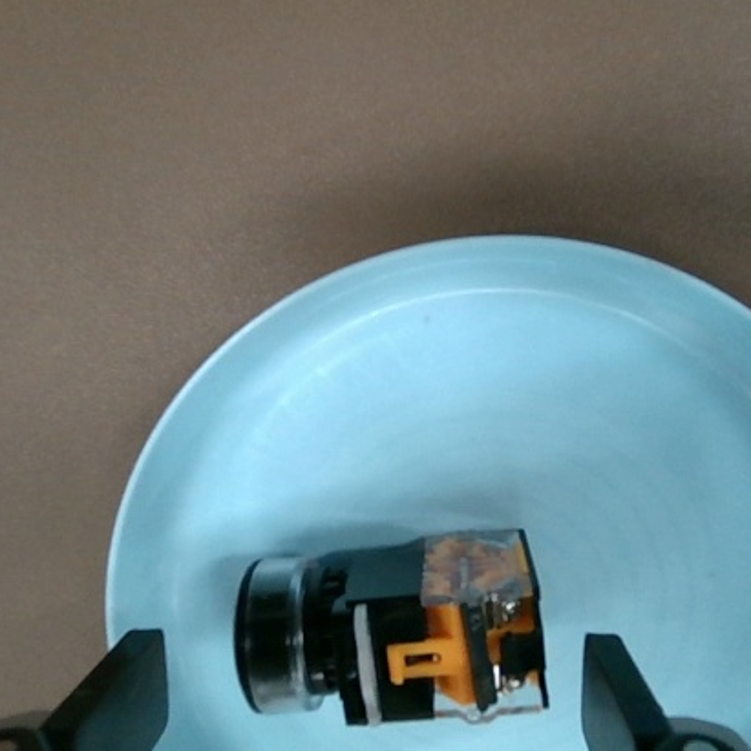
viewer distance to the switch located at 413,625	148 millimeters
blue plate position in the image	561,379
